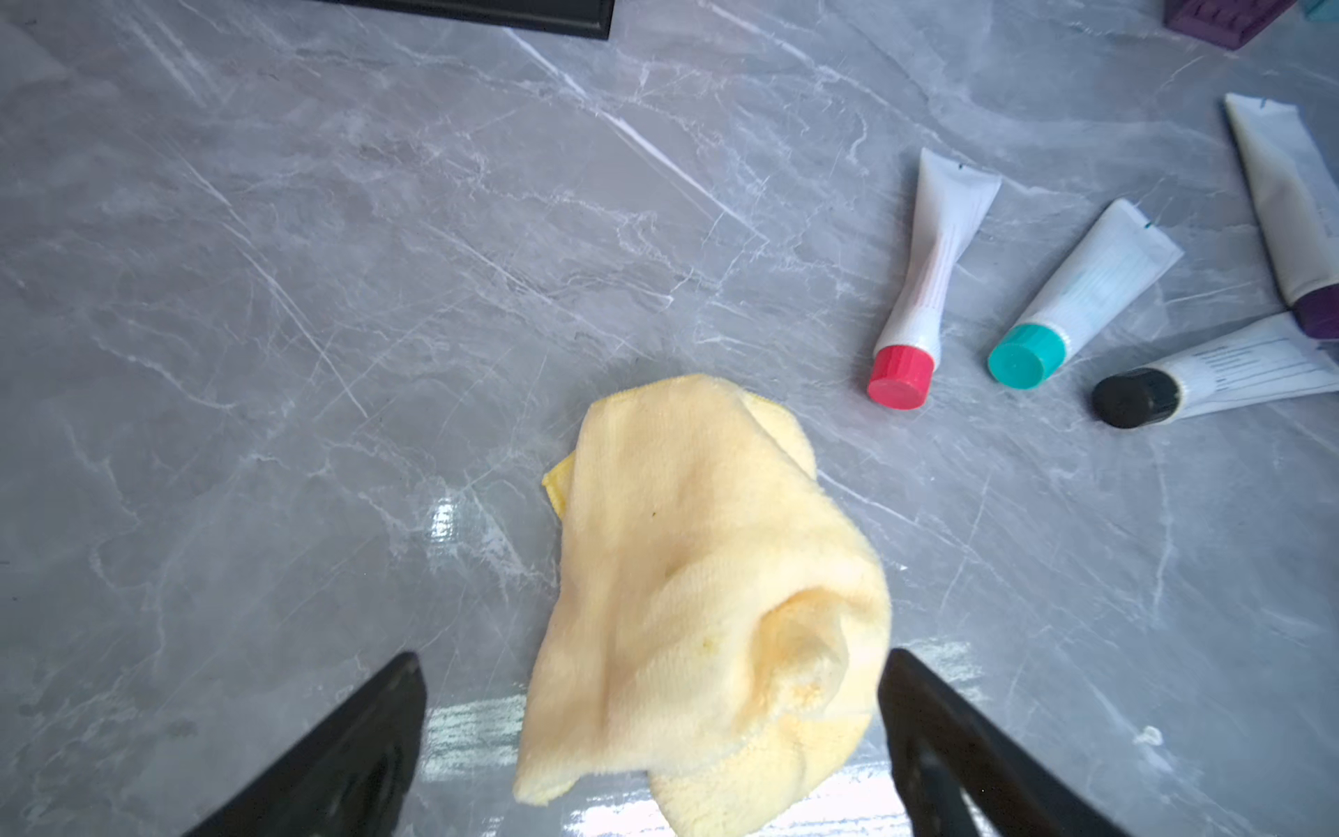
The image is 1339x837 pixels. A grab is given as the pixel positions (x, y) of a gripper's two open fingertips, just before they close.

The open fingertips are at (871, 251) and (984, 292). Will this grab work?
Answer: Yes

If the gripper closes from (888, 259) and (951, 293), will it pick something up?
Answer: Yes

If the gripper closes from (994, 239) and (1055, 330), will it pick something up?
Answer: No

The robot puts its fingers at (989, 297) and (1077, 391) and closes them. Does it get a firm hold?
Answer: Yes

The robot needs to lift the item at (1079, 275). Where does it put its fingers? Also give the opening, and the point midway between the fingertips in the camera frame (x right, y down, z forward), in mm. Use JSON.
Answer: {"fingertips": [[1031, 276], [1110, 340]], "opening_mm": 54, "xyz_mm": [242, -58, 274]}

